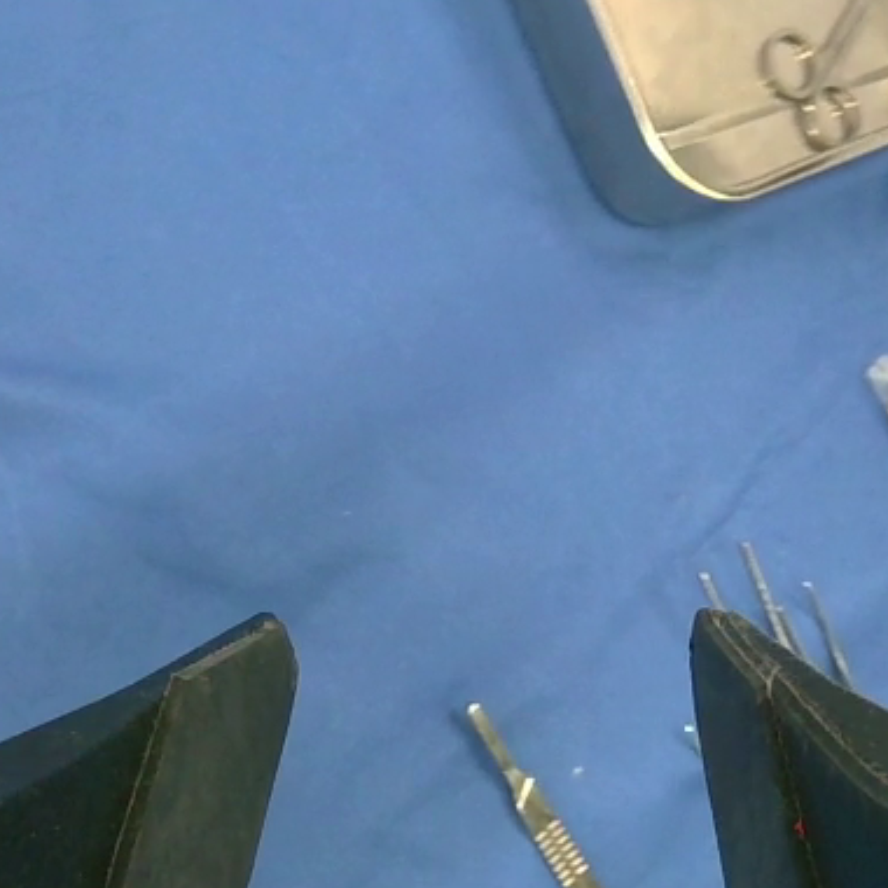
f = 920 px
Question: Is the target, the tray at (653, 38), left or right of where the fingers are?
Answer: Right

